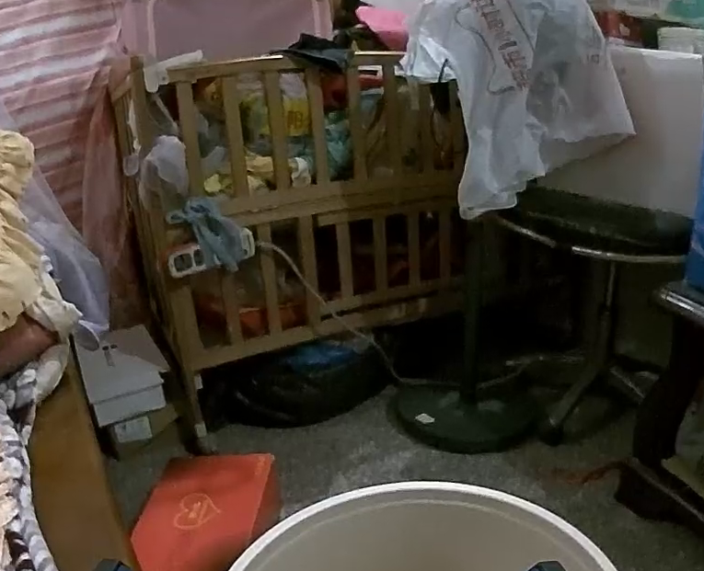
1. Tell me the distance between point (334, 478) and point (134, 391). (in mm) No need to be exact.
474 millimeters
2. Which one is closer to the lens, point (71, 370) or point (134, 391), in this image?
point (71, 370)
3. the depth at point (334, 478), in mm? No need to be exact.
1103 millimeters
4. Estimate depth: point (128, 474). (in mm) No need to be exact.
1083 millimeters
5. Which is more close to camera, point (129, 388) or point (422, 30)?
point (422, 30)
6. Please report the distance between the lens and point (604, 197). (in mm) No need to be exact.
1082 millimeters
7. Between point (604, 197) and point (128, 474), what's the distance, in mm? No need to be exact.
1148 millimeters
